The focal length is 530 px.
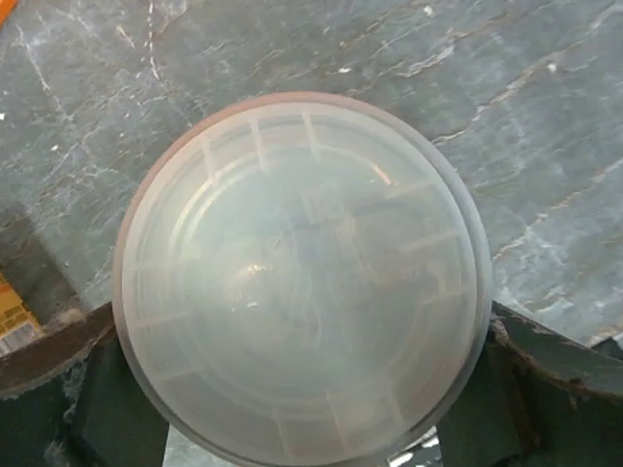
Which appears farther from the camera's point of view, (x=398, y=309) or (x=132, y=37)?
(x=132, y=37)

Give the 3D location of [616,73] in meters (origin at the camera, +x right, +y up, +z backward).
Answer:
(0.179, 0.093, -0.302)

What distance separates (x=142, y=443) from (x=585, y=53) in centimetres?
30.7

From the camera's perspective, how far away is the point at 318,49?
0.261m

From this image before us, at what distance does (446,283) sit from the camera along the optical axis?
0.299 feet

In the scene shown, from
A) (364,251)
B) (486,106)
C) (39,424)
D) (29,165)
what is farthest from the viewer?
(486,106)

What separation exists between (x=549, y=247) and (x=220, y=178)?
0.810 ft

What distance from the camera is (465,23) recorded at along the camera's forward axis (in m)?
0.281

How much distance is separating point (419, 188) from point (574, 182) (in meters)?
0.241

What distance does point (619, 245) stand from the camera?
0.980 feet

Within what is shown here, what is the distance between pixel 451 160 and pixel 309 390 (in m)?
0.211

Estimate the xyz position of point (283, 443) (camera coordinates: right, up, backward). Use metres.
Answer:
(-0.005, -0.035, -0.090)

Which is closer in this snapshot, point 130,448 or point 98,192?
point 130,448

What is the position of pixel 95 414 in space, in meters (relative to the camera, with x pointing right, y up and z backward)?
(-0.034, -0.029, -0.085)

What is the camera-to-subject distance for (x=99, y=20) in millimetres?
238

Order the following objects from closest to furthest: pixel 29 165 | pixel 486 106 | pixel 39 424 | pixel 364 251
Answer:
pixel 39 424
pixel 364 251
pixel 29 165
pixel 486 106

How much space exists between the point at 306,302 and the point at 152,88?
0.188 metres

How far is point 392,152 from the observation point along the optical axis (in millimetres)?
90

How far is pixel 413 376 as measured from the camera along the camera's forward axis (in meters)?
0.092

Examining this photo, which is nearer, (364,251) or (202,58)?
(364,251)

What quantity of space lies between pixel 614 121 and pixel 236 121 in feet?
0.943

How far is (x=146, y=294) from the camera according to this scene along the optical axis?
91 millimetres

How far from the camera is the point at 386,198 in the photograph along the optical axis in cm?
8.9
